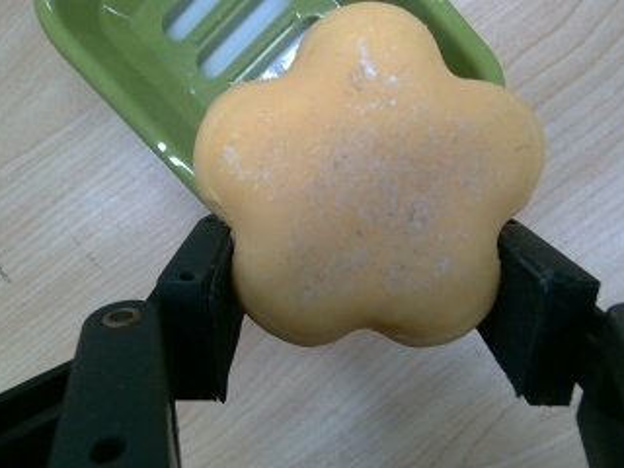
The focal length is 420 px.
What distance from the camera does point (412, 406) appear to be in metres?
0.178

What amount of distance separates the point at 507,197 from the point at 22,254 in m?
0.185

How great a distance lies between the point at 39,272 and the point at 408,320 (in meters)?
0.163

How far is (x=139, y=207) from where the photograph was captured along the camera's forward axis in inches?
6.64

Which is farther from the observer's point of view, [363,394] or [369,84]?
[363,394]

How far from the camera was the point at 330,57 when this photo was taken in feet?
0.243

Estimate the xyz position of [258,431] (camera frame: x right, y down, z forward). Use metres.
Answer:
(-0.023, 0.086, 0.183)

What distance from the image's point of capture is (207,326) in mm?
73

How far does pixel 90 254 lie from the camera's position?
0.568 ft

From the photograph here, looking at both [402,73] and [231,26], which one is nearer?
[402,73]

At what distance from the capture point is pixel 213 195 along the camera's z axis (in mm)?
78

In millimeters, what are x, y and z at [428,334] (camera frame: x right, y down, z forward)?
(22, 19, 80)

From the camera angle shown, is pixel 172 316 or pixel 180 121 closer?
pixel 172 316

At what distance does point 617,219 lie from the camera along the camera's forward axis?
0.531 feet

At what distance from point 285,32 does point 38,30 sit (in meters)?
0.095

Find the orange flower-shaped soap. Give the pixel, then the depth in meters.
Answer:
(367,176), 0.074 meters

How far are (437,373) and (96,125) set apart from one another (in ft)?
0.556

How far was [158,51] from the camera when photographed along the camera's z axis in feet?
0.489
